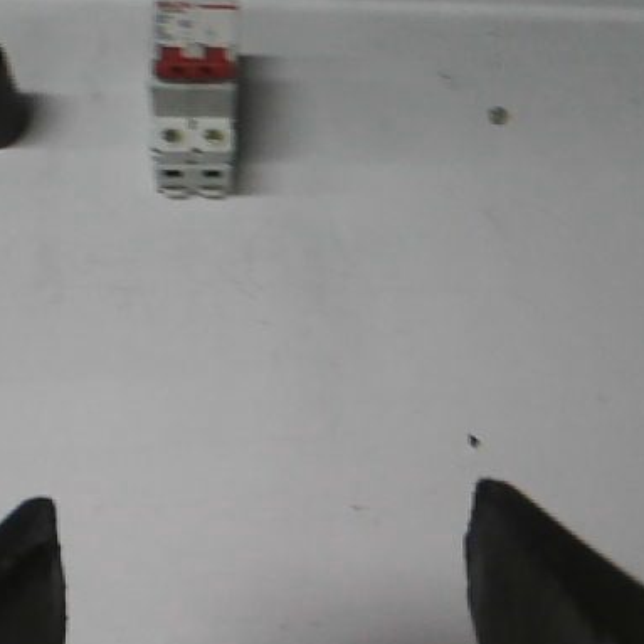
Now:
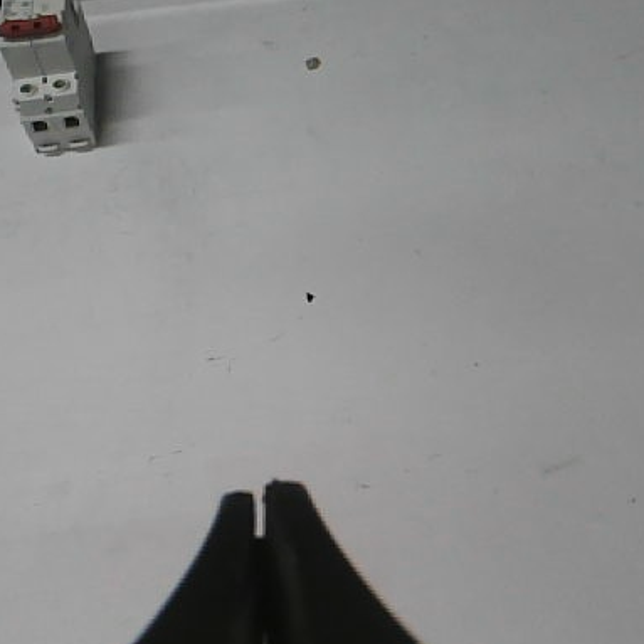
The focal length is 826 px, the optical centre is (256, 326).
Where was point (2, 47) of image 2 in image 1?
[155, 87]
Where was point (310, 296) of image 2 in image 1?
[474, 440]
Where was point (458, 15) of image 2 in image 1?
out of view
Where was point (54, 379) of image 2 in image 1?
[178, 514]
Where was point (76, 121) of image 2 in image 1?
[218, 174]
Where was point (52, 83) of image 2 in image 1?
[202, 131]
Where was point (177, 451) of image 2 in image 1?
[320, 632]
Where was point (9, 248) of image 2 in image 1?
[124, 323]
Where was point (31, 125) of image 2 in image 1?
[162, 170]
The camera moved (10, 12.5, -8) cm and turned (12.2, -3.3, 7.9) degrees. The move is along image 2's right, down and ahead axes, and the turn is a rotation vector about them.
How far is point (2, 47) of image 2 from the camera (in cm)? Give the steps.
In image 1: (155, 87)
Lens distortion: small
Corrected for the turn = (155, 87) rotated by (-12.2, 3.3, -7.9) degrees = (187, 282)
Disparity in y = 282 - 47 = 235 px
Pixels from centre = 282 - 326 = -44 px
Depth = (focal length · move down - pixels from centre · move ahead) / disparity = (826 · 12.5 - (-44) · (-8)) / 235 = (10325 - 352) / 235 = 9973 / 235 = 42.4 cm
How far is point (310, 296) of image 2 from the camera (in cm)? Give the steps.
In image 1: (474, 440)
Lens distortion: small
Corrected for the turn = (474, 440) rotated by (-12.2, 3.3, -7.9) degrees = (566, 593)
Disparity in y = 593 - 296 = 297 px
Pixels from centre = 593 - 326 = 267 px
Depth = (focal length · move down - pixels from centre · move ahead) / disparity = (826 · 12.5 - 267 · (-8)) / 297 = (10325 - (-2136)) / 297 = 12461 / 297 = 42.0 cm
